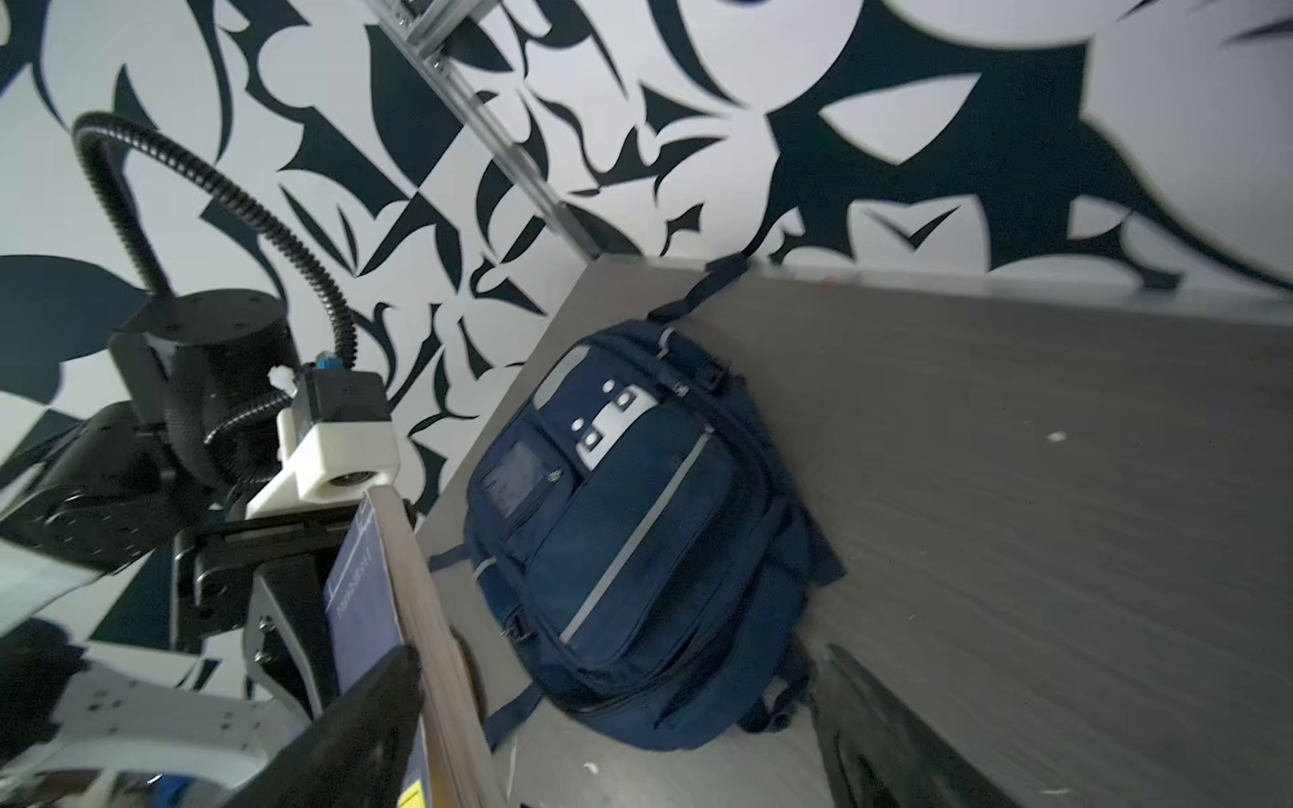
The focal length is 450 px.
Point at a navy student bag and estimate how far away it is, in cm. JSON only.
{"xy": [648, 551], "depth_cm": 41.4}
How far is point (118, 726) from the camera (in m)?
0.373
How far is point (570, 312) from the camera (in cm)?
84.7
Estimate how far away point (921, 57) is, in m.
0.329
